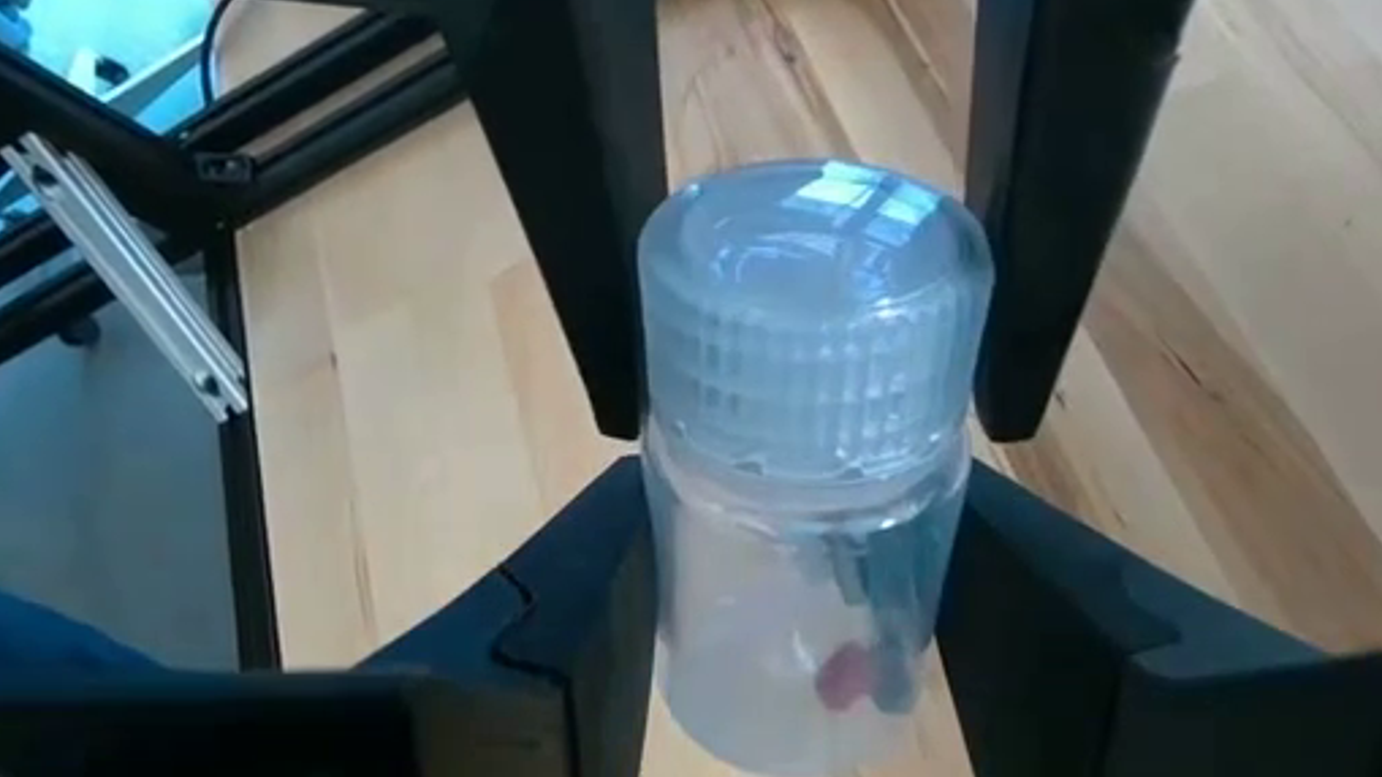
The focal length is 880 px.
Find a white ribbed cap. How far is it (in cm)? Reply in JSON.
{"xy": [815, 267], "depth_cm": 7.8}
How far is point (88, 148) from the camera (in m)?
0.405
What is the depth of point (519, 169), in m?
0.077
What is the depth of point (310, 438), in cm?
41.6
